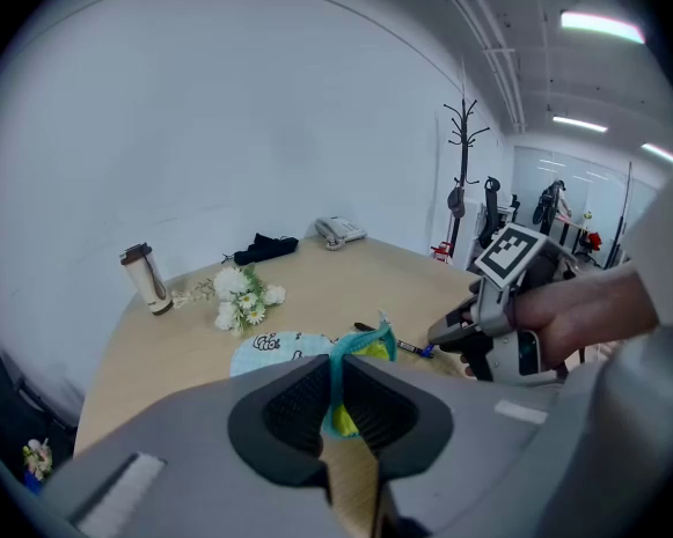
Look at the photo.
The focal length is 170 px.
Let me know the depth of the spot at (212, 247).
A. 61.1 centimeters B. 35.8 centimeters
A
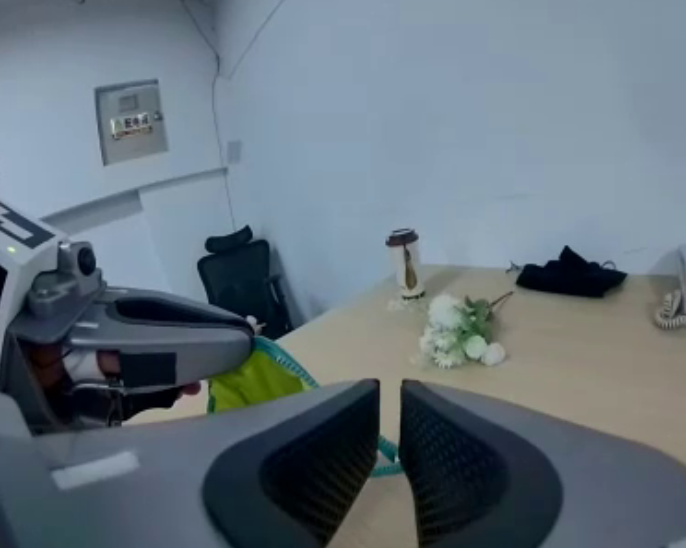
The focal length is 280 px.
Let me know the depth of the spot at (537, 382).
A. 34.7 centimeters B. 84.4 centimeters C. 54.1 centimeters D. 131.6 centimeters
A
